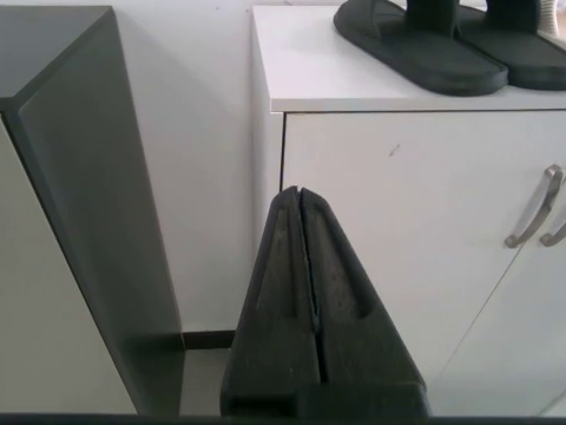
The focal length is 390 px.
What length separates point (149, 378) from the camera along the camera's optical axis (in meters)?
0.60

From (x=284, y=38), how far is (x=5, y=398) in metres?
0.58

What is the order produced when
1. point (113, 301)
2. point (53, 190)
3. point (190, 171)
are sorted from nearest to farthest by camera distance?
1. point (53, 190)
2. point (113, 301)
3. point (190, 171)

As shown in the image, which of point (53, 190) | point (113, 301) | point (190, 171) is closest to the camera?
point (53, 190)

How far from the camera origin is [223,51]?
1.704 ft

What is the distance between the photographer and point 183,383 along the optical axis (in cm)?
85.9

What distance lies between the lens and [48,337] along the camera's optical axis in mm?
417

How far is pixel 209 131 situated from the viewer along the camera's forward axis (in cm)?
58.8

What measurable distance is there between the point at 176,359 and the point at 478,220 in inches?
26.09

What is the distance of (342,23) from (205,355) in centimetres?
77.0

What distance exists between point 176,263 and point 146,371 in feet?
0.72

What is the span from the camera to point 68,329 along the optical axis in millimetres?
412

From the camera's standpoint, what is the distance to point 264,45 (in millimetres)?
404

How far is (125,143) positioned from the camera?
1.681 ft

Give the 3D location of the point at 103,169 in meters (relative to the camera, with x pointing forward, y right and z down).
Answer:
(0.427, -0.203, -0.049)

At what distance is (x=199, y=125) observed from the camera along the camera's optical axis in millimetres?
580

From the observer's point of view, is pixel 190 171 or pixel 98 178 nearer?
pixel 98 178

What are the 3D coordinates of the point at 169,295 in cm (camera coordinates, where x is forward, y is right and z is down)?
(76.1, -22.8, 16.5)

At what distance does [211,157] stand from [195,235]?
167 mm

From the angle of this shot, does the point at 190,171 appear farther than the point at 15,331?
Yes

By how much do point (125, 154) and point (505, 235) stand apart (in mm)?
470

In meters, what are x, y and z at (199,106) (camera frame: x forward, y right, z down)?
(0.563, -0.123, -0.155)

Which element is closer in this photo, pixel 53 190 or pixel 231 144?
pixel 53 190
